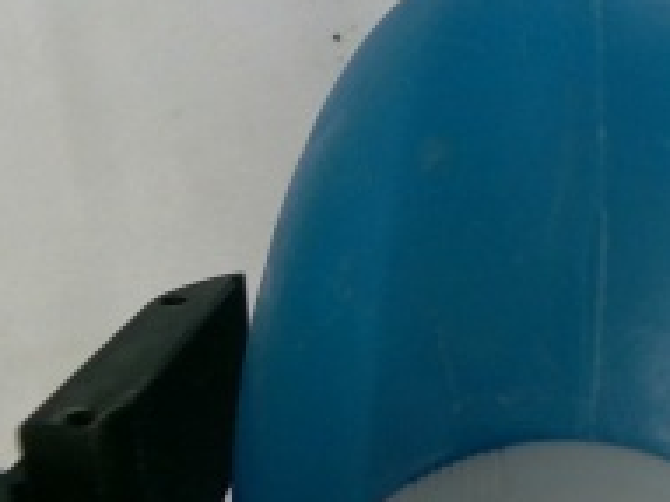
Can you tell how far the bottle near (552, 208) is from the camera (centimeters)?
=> Around 6.7 centimeters.
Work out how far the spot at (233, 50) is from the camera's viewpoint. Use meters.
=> Around 0.216 meters.
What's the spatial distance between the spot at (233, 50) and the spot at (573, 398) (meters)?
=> Around 0.173 meters.
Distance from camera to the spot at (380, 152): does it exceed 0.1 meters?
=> No.
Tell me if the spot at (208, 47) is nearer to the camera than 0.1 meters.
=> No.
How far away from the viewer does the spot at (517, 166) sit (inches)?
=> Around 2.7 inches.
